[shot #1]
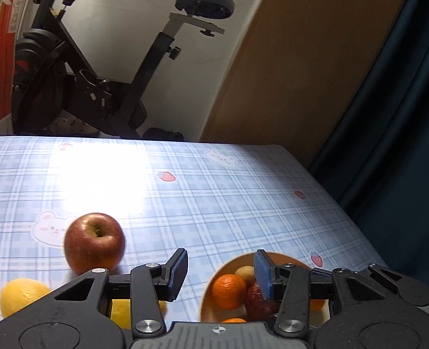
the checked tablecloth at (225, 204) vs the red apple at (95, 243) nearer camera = The red apple.
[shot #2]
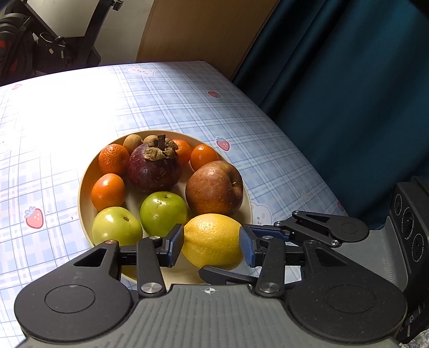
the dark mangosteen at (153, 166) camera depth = 0.181 meters.
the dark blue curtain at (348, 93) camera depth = 0.353 meters.
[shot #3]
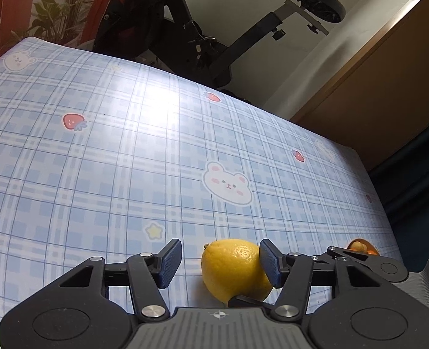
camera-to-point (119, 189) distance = 0.177 meters.
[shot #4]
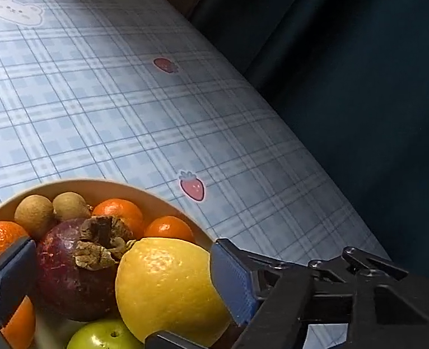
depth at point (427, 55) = 0.436 meters.
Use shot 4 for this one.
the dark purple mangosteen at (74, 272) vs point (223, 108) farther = Point (223, 108).
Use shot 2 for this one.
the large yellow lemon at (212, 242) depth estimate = 0.143 meters.
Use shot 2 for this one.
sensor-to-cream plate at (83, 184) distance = 0.163 meters.
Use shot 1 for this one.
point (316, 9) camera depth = 0.424 meters.
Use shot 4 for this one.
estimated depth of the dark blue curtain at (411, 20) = 0.439 meters.
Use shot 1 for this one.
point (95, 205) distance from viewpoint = 0.272 meters.
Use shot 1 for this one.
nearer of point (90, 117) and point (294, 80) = Point (294, 80).
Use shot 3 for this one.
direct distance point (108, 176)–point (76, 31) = 0.827 meters.
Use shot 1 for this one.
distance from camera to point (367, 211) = 0.510 meters.
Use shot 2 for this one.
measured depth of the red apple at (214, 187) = 0.190 meters.
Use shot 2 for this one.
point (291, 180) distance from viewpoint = 0.336 meters.
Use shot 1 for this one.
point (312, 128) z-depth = 0.600 meters.
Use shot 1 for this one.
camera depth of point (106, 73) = 1.082 meters.
